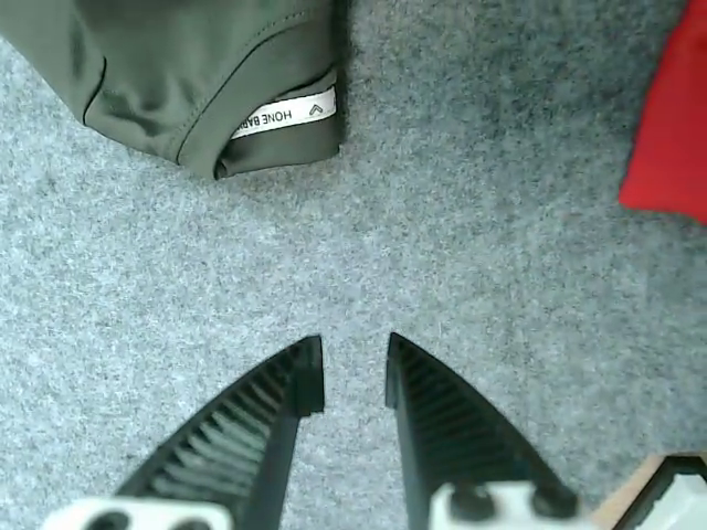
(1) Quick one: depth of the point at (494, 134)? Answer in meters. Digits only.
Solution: 0.206
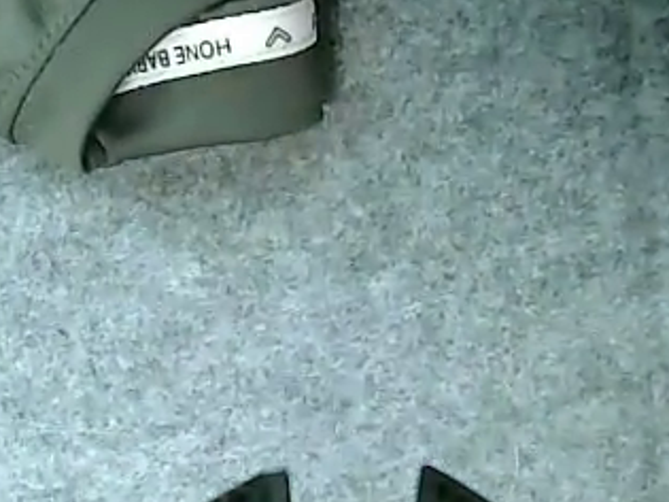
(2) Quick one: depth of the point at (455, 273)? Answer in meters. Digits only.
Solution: 0.224
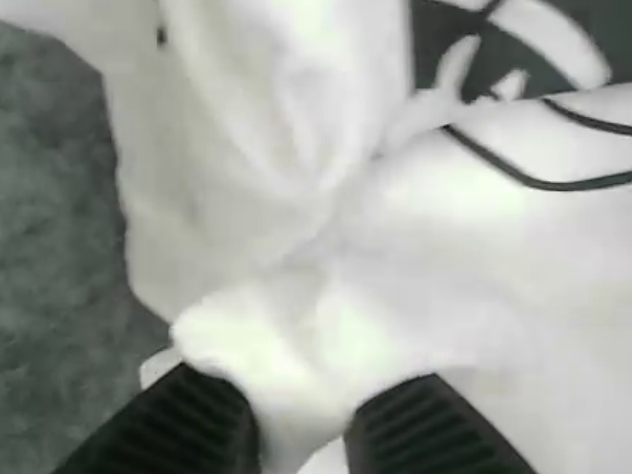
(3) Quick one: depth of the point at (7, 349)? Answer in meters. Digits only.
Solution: 0.180
